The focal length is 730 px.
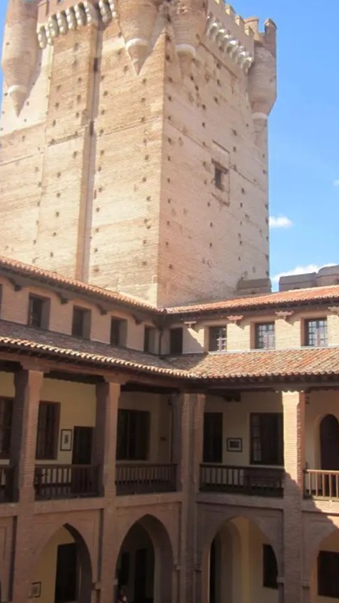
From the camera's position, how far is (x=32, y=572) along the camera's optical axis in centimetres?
1604

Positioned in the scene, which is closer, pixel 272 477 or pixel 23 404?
pixel 23 404

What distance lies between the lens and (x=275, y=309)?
23.4m

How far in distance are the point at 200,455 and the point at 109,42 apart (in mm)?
19511

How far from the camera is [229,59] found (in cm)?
3471

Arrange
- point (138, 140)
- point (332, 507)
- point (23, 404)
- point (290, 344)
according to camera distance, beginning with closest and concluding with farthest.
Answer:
point (23, 404)
point (332, 507)
point (290, 344)
point (138, 140)

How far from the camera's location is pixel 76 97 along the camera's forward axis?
1288 inches

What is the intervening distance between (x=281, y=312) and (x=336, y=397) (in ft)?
10.4

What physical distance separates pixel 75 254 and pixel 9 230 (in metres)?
4.97

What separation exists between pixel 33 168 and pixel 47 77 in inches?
178

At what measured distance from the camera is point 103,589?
1801 centimetres

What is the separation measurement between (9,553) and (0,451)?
3.47 m

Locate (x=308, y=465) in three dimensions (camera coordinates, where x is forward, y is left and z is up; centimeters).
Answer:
(2192, -411, -487)

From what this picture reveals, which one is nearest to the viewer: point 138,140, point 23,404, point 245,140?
point 23,404

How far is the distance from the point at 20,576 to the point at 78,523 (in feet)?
7.73

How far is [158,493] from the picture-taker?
67.5ft

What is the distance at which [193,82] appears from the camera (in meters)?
31.9

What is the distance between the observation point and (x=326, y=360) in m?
20.5

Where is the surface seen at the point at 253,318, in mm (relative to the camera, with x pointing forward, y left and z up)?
(23850, -2736, -534)

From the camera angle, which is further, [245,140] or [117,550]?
[245,140]

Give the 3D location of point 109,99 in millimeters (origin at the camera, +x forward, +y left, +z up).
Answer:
(31828, 2676, 8942)

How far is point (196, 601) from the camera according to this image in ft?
69.0

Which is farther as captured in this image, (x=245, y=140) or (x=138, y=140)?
(x=245, y=140)
